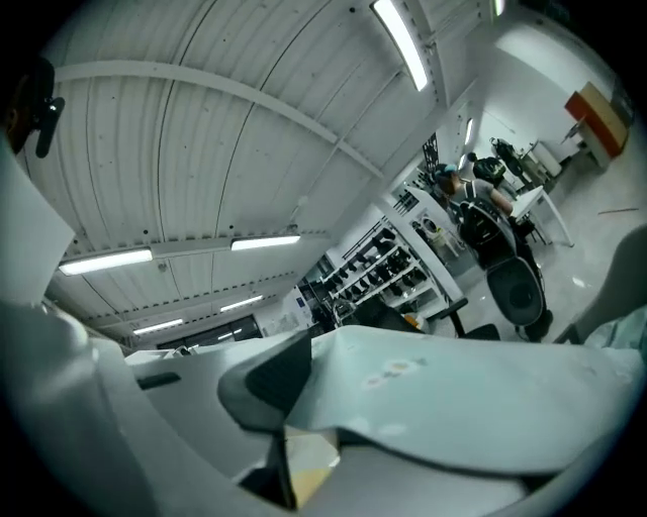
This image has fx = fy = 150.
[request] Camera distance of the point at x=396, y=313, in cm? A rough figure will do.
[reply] 114 centimeters
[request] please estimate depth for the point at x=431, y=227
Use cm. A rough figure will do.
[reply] 449 centimeters
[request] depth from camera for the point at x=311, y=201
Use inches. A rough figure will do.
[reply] 104 inches
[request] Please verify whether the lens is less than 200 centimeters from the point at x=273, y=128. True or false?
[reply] true
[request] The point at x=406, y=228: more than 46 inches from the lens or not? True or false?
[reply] true
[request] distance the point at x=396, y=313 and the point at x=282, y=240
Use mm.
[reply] 1982 millimeters
